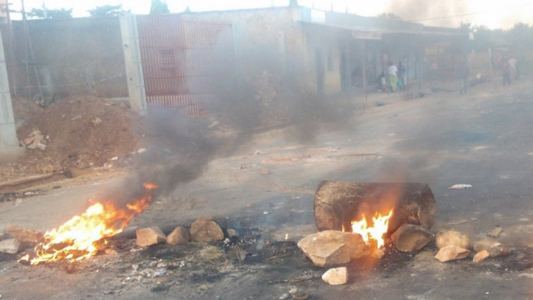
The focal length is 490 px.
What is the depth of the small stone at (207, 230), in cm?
482.8
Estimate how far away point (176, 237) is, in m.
4.723
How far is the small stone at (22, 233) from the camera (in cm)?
489.8
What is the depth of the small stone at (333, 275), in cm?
371.9
